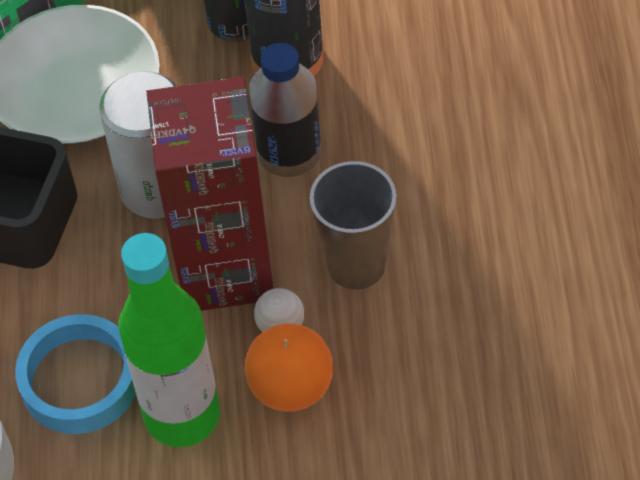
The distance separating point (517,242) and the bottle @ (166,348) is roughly 0.35 m.
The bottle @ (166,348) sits 1.25 m from the camera.
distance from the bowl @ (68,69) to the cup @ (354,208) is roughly 0.32 m
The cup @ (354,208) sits 1.42 m from the camera.
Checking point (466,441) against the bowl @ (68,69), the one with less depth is point (466,441).
